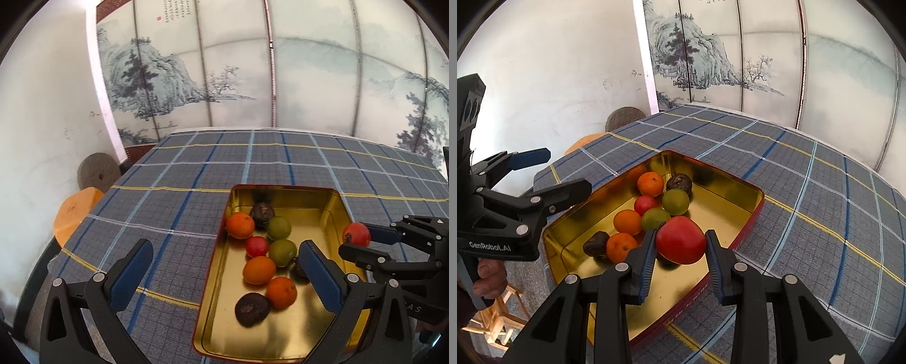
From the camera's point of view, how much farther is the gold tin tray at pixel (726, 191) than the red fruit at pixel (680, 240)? 13.1 cm
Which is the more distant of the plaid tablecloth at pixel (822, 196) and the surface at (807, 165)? the surface at (807, 165)
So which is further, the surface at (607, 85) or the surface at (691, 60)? the surface at (607, 85)
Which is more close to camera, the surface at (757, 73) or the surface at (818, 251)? the surface at (818, 251)
